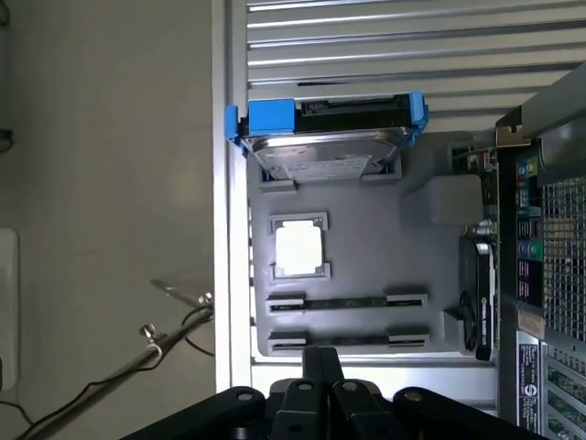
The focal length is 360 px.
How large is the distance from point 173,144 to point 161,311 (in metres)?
0.591

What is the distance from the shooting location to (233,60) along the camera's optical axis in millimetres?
371

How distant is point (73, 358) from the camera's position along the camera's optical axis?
1295 millimetres

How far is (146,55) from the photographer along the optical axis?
130.4cm

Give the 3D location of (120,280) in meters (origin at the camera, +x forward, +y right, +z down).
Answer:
(1.284, -0.616, 0.203)

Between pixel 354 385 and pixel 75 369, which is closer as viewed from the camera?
pixel 354 385

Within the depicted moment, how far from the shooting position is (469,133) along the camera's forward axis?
1.131 ft

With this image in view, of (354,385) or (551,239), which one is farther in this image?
(551,239)

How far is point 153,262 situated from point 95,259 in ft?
0.731

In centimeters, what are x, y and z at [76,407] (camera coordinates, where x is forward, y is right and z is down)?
(35.3, -21.4, 18.1)

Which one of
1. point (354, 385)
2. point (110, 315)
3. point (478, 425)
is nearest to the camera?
point (478, 425)

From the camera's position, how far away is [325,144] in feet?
0.695

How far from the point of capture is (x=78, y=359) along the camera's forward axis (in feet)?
4.241

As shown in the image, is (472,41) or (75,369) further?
(75,369)

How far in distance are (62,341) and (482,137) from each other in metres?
1.492

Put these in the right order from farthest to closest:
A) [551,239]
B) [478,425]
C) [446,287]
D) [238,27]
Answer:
[238,27] > [446,287] > [551,239] > [478,425]

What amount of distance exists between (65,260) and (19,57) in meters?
0.806

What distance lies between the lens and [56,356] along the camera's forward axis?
1.305 meters

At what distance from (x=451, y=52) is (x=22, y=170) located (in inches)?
60.77

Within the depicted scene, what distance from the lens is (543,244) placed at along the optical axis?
28.3 centimetres

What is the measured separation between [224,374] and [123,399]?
1138 millimetres

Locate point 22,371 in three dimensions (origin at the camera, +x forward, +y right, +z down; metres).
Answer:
(1.323, -1.002, 0.547)

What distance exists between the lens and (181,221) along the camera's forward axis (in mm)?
1268
